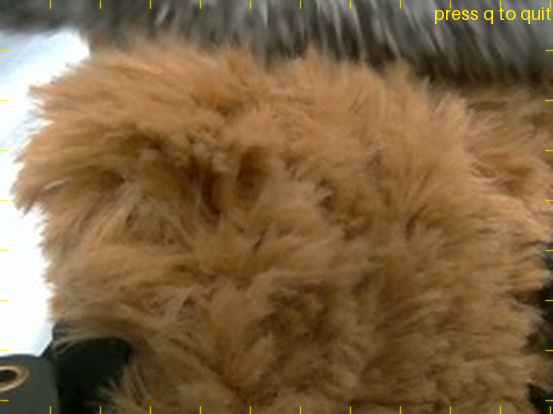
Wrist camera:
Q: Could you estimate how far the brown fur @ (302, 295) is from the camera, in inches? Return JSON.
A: {"answer_in": 3}
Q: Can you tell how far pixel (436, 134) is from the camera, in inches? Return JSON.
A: {"answer_in": 3}
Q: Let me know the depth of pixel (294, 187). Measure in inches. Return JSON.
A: {"answer_in": 3}
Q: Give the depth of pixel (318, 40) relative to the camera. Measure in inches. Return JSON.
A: {"answer_in": 3}
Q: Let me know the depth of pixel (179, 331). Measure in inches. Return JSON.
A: {"answer_in": 3}
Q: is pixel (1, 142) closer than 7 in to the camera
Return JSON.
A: {"answer": false}
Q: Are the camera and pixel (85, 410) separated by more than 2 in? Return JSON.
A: {"answer": true}
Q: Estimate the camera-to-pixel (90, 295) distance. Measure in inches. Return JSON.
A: {"answer_in": 3}
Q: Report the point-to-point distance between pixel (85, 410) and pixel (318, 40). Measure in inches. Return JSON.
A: {"answer_in": 2}
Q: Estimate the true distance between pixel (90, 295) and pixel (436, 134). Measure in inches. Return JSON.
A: {"answer_in": 2}
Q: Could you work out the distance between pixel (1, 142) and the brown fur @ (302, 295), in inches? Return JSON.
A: {"answer_in": 10}
